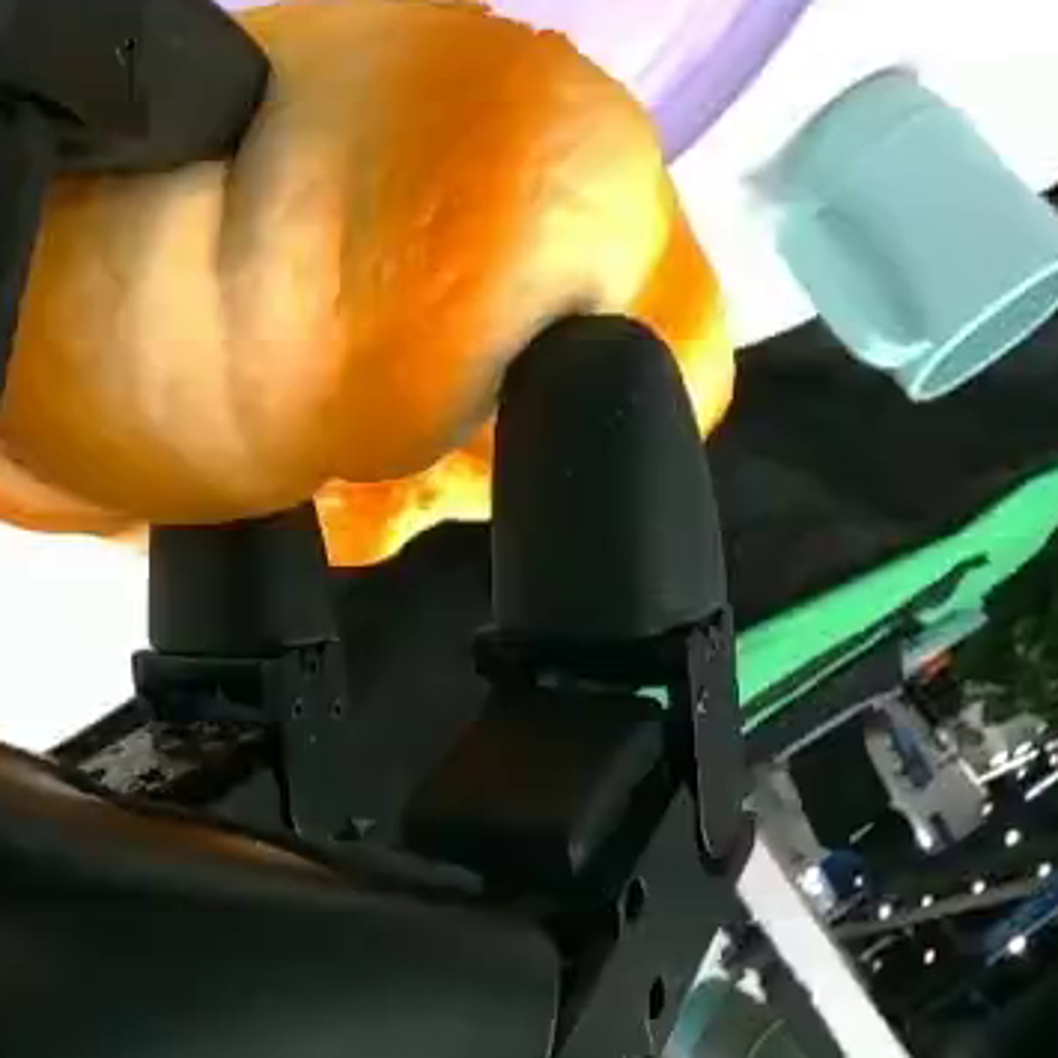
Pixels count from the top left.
length the mug located at [931, 260] please
In inches, please.
Answer:
4.4
Can you estimate how wide the mug located at [931, 260] actually is? In inches, please.
Answer:
3.1
